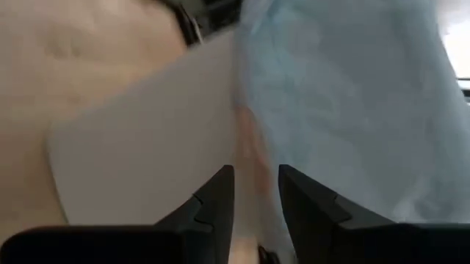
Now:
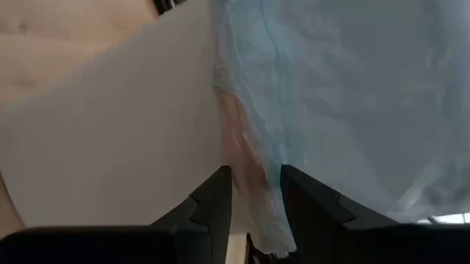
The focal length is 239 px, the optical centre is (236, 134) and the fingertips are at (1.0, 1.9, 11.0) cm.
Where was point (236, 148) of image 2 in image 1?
[249, 156]
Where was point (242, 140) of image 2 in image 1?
[253, 149]
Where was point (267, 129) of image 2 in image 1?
[275, 139]
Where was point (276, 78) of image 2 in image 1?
[285, 98]
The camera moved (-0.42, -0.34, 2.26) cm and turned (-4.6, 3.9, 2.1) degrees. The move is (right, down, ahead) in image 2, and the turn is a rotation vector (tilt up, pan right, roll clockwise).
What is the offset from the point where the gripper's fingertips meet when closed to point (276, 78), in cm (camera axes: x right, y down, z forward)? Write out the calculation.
Same point in image 1: (285, 98)
Lens distortion: small
With the camera's turn undone = (285, 98) rotated by (4.6, -3.9, -2.1) degrees = (267, 77)
Shift in x = 267 - 276 = -9 px, too small to triangulate
Depth by eye: about 10.7 cm
Right of the camera = (x - centre x) * depth / focal length = (276 - 236) * 10.7 / 239 = 1.8 cm
Down from the camera = (y - centre y) * depth / focal length = (78 - 134) * 10.7 / 239 = -2.5 cm
From the fingertips = (right, down, depth) - fingertips = (1.8, -2.5, 10.7) - (1.0, 1.9, 11.0) = (0.8, -4.4, -0.3) cm
Would the fingertips close on that exact spot? no
